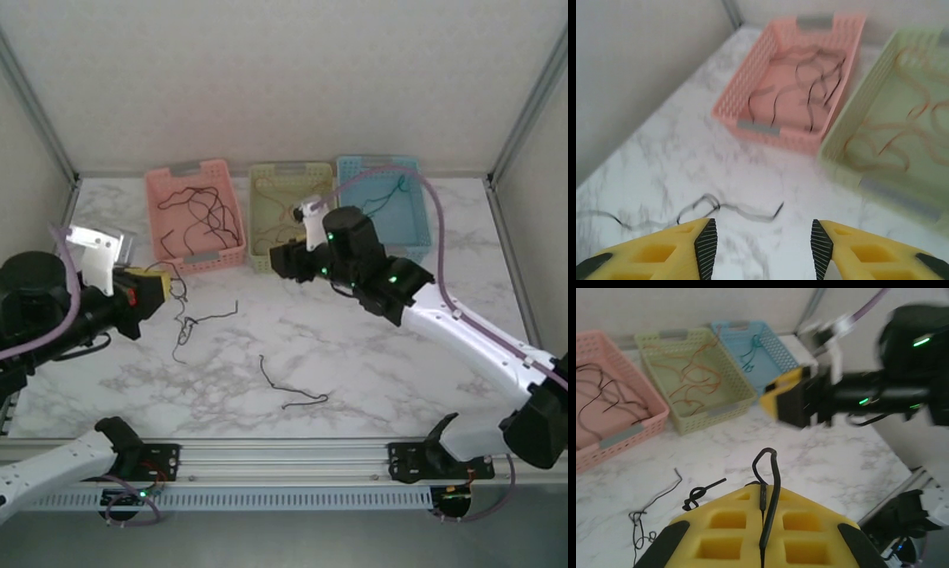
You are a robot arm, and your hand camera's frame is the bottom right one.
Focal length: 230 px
At what distance from the camera does the spot at [702, 488] appear? 485 millimeters
Give me the depth of the spot at [837, 492]. 600 millimeters
Estimate the distance from the camera to the spot at [883, 520]. 556 millimeters
Which one is deeper in the image, the spot at [815, 346] or the spot at [622, 504]? the spot at [622, 504]
For this photo, is the spot at [853, 447] or the spot at [633, 443] closer to the camera? the spot at [633, 443]
How far apart, point to point, are the spot at [837, 492] and the spot at [853, 447]? 182 millimeters
What's the distance between the spot at [622, 504] and the spot at [883, 520]? 584 millimeters
